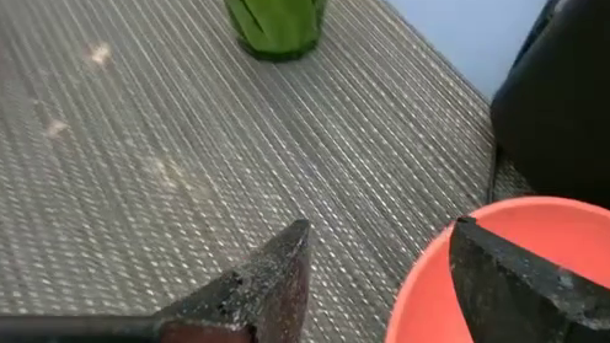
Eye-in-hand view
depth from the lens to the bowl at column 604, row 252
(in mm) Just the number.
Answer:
162
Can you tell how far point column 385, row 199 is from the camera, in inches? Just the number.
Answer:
9.5
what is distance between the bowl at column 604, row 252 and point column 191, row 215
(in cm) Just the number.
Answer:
21.2
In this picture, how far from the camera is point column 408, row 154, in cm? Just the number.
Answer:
25.5
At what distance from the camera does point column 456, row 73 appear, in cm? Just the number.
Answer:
28.3
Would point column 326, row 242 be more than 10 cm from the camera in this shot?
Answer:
Yes
